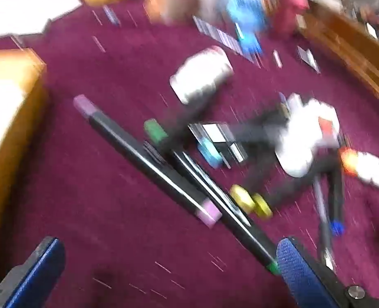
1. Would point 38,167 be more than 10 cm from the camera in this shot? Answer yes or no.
yes
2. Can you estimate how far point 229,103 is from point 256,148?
approx. 8.1 cm
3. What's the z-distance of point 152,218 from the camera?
approx. 16.8 cm
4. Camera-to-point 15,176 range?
approx. 15.7 cm
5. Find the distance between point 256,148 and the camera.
approx. 21.9 cm
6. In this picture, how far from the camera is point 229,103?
approx. 28.0 cm
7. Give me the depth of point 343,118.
approx. 33.7 cm
